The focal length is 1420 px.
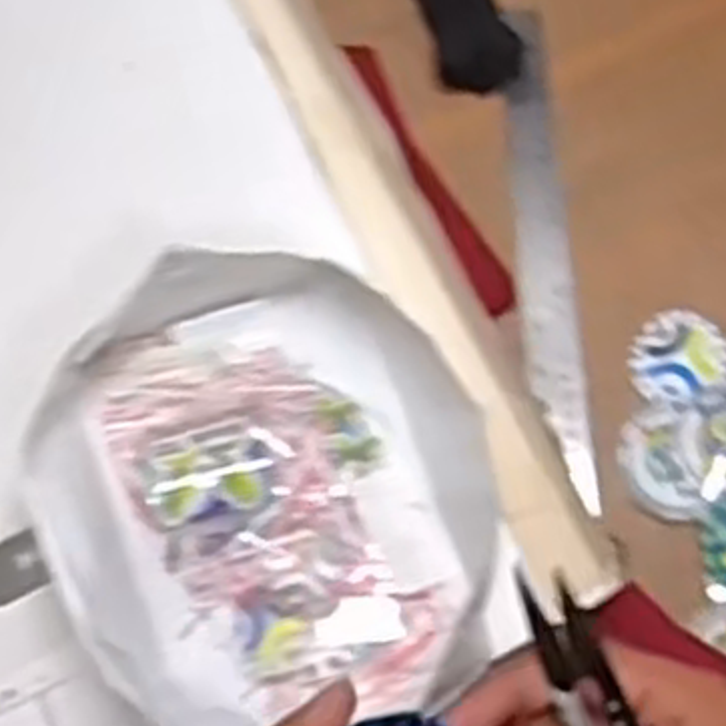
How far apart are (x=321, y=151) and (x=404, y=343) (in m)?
0.111

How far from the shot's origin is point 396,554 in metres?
0.581

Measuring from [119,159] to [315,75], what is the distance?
0.332 ft

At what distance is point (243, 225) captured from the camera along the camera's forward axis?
65.8 centimetres

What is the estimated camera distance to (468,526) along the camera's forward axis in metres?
0.568

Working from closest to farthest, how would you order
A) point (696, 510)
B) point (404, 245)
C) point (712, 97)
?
point (404, 245), point (696, 510), point (712, 97)

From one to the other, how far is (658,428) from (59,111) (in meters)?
0.344

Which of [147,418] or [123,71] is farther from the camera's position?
[123,71]

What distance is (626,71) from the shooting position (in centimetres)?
83.3

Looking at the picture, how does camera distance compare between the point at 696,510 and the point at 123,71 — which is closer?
the point at 123,71

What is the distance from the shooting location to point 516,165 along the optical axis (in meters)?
0.799

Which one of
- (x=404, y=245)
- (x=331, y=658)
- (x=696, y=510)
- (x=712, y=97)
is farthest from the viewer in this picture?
(x=712, y=97)

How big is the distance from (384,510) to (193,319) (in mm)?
111

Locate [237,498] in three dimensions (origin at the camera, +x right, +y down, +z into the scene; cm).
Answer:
(-4.9, 5.2, 57.5)

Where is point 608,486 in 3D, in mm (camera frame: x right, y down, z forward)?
(128, 64, 744)

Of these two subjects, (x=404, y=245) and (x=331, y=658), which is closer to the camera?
(x=331, y=658)

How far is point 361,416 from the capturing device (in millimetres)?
586

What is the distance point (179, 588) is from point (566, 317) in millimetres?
295

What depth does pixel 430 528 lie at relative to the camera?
576mm

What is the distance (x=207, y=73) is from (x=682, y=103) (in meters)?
0.303

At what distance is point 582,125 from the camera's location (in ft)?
2.723

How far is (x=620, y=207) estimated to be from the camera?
2.641 feet

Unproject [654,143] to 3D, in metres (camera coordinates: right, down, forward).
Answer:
(0.171, -0.128, 0.813)
